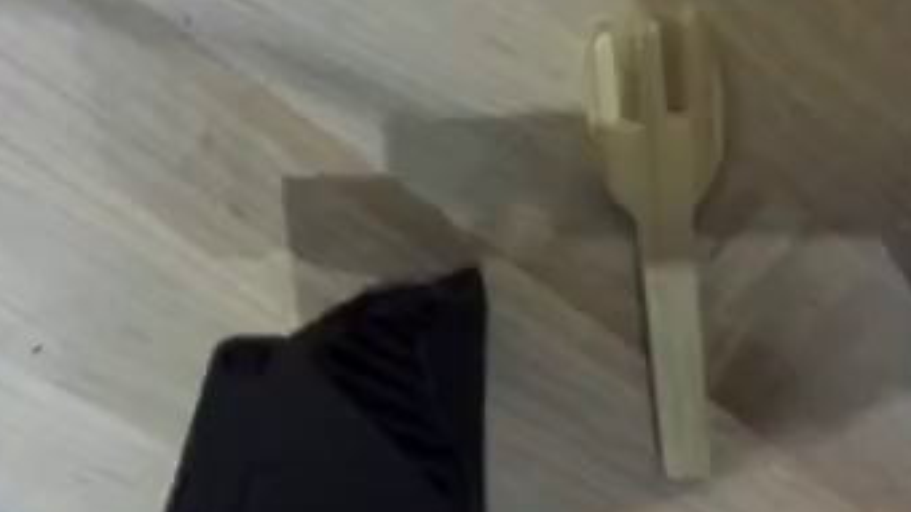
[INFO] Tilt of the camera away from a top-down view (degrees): 33
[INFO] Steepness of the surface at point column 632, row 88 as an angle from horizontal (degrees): 5
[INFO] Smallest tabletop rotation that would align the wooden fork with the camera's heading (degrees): 9
